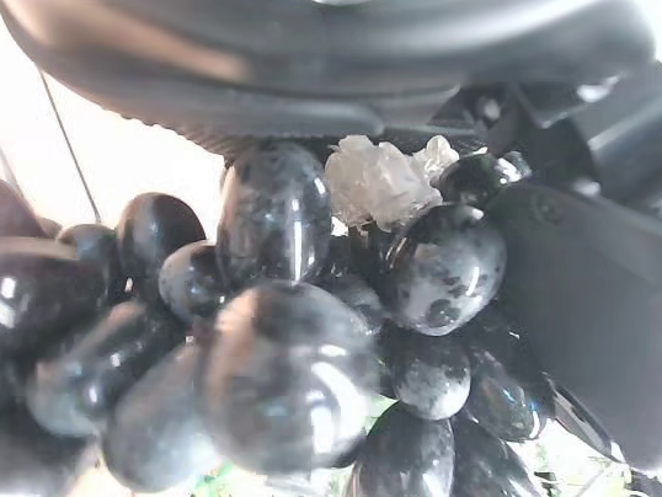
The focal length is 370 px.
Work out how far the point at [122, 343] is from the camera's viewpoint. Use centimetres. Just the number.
5.7
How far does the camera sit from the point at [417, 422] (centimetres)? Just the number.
7.3
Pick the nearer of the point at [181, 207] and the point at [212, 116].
point at [212, 116]
